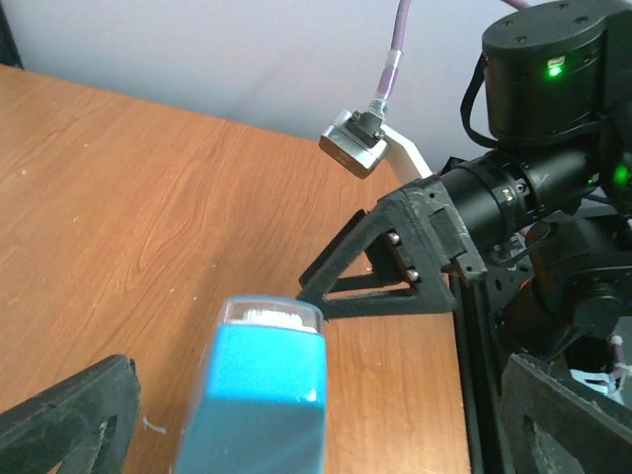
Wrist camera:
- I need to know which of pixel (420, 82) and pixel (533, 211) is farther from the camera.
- Pixel (420, 82).
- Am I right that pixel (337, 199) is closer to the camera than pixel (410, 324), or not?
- No.
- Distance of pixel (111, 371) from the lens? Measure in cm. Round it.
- 8 centimetres.
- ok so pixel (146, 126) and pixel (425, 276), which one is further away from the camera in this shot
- Pixel (146, 126).
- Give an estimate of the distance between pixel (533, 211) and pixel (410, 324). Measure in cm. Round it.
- 18 centimetres.
